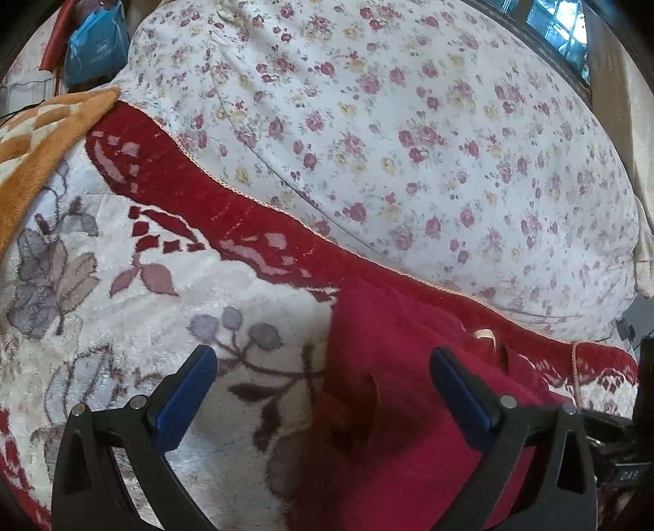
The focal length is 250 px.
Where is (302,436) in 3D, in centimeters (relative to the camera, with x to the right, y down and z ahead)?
(-1.4, 10.8, 14.2)

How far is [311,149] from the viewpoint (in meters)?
0.315

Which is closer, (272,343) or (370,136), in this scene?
(272,343)

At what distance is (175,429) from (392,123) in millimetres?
396

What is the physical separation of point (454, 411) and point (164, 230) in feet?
1.027

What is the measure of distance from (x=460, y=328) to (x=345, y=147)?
0.279 metres

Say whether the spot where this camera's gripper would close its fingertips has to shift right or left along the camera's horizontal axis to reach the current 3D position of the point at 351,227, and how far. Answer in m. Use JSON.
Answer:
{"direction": "right", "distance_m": 0.039}

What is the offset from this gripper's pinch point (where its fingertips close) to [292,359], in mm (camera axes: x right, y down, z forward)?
(-24, 31, 55)

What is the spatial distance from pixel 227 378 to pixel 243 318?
54 millimetres

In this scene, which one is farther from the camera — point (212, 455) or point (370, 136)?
point (370, 136)

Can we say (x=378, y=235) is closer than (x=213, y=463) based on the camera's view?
No

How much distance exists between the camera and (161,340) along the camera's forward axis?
151mm

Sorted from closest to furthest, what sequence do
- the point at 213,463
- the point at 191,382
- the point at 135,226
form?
the point at 191,382, the point at 213,463, the point at 135,226

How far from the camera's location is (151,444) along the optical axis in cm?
4.4

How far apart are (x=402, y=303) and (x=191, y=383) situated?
211mm

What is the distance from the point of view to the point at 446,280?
1.184ft

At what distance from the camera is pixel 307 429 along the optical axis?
0.147 m

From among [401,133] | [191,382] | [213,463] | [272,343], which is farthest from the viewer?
[401,133]

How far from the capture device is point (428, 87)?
0.280 m

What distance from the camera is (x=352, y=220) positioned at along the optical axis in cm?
34.2

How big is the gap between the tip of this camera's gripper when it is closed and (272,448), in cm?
8.3

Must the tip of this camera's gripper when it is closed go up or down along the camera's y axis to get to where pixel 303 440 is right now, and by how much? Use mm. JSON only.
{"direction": "down", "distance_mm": 76}

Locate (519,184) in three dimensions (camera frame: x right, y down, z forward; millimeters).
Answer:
(334, -153, 312)

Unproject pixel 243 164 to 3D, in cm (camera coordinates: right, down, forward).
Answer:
(-11.6, -15.8, 32.5)

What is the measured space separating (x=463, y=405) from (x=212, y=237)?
28.4cm

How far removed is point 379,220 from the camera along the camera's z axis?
336 mm

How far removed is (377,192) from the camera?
325mm
